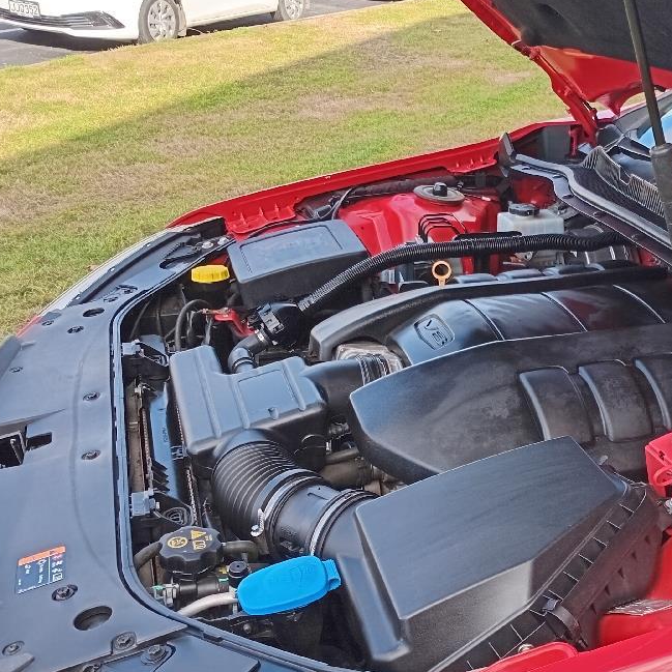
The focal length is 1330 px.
### I'd like to know the distance between the air filter box near column 493, row 560 and the black rubber hose near column 459, row 253.
0.78m

### Tell me which of the black plastic engine cover near column 528, row 401 and the air filter box near column 493, row 560 is more distant from the lens.
the black plastic engine cover

### Which one is less deep in the scene, the point at column 535, row 543 or the point at column 93, row 424?
the point at column 535, row 543

### I want to know how far the black rubber hose near column 459, row 253 is from the camera.
1.94m

### I want to know how far the black plastic engine cover near column 528, row 401 is from the point at column 535, row 543.
0.29m

### I want to know how far the point at column 89, row 501 is from the camera.
1.37m

### Can you tell if the point at column 75, row 504 is more than 0.8m away from the camera? Return a boolean.
true

